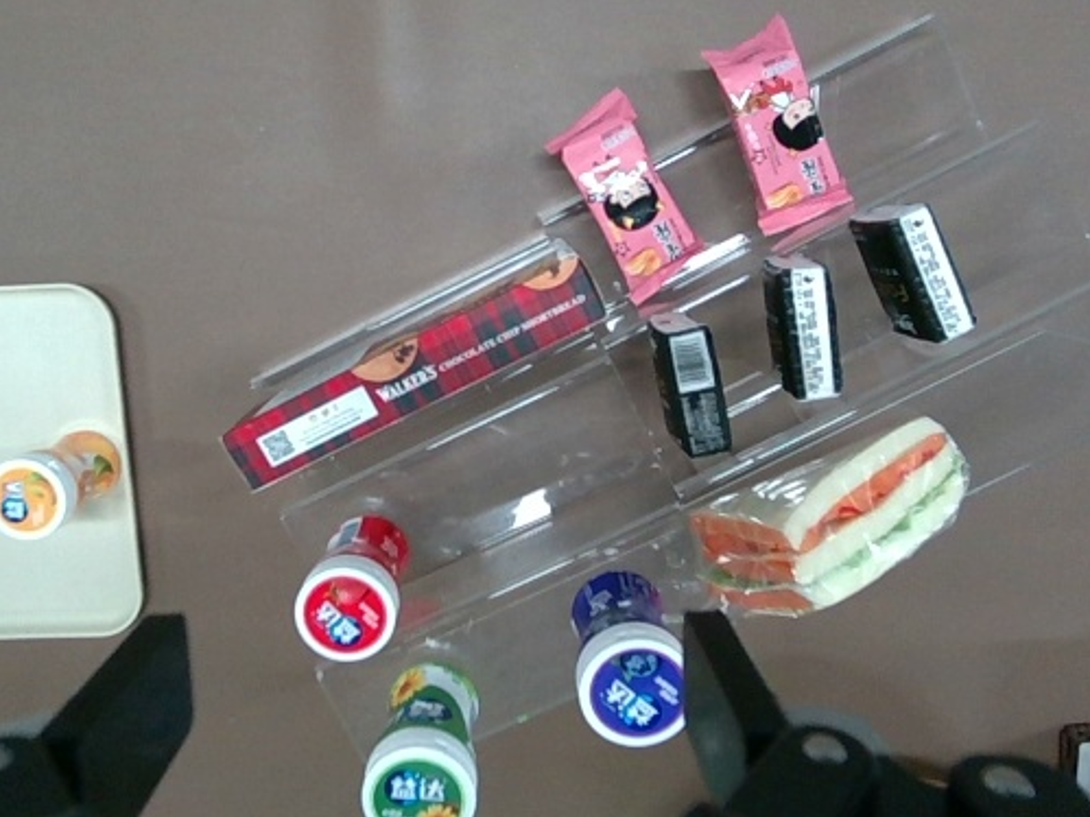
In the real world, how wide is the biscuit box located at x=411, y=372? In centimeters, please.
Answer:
4.0 centimeters
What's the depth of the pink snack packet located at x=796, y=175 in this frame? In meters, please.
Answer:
0.516 meters
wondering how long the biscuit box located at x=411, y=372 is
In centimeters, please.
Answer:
23.6 centimeters
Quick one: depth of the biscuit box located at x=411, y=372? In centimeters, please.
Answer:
49.3 centimeters
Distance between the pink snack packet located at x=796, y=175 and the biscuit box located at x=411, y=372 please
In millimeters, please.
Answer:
263 millimeters
